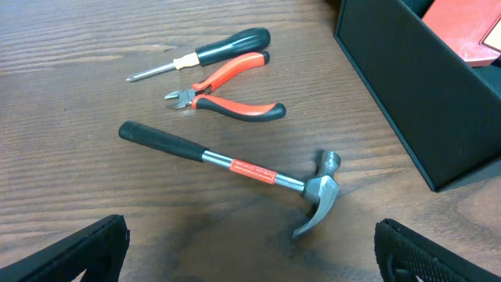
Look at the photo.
Prompt: To make the hammer at pixel (317, 189) as far from the camera as the screwdriver at pixel (247, 41), which way would the hammer at pixel (317, 189) need to move, toward the camera or away from the camera?
Response: away from the camera

Prompt: Shifting the gripper to the camera's left: is that moving closer to the hammer at pixel (317, 189)?
Response: no

